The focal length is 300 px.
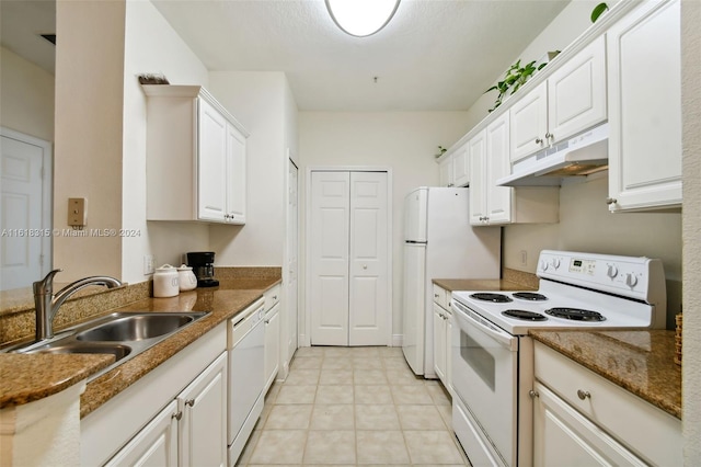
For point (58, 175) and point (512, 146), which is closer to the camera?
point (58, 175)

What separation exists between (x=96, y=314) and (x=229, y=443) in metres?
0.92

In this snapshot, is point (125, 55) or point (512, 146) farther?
point (512, 146)

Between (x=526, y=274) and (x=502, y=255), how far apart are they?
421 mm

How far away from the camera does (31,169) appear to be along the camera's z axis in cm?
221

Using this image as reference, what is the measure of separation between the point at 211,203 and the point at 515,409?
80.9 inches

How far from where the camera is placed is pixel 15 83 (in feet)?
7.30

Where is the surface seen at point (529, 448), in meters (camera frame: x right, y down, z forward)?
(0.75, 0.90, 1.27)

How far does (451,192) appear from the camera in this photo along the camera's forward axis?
8.96ft

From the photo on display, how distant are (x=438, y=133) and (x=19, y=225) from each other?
3.83 meters

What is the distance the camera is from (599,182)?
1696 mm

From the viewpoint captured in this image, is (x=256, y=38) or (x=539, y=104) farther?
(x=256, y=38)

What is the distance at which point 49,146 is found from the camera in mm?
2350

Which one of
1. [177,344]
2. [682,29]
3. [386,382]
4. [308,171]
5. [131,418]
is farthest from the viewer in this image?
[308,171]

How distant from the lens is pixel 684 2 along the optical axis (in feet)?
1.99

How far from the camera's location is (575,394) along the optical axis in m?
1.03

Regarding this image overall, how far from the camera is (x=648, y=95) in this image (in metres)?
1.07

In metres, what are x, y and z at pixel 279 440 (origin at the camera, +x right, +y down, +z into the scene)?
(-0.45, 1.31, 1.93)

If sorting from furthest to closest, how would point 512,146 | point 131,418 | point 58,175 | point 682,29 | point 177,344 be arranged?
point 512,146
point 58,175
point 177,344
point 131,418
point 682,29

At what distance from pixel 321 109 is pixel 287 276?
1968 millimetres

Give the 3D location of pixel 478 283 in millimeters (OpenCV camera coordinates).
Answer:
(1044, 408, 2482)

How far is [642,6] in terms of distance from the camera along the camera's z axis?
3.61 ft

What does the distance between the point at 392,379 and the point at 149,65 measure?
301 centimetres
